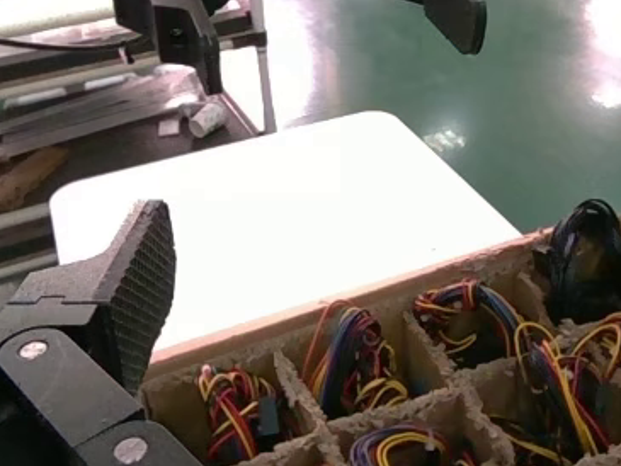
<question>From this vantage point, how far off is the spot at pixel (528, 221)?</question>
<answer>around 210.6 centimeters</answer>
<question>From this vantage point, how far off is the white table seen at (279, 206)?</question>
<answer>around 105.5 centimeters</answer>
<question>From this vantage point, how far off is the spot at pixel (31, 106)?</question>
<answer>around 215.7 centimeters</answer>
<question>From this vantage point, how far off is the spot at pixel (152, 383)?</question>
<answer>around 47.6 centimeters</answer>
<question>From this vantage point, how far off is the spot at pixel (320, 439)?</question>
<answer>around 44.1 centimeters</answer>
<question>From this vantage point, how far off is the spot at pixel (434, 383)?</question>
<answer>around 49.9 centimeters</answer>
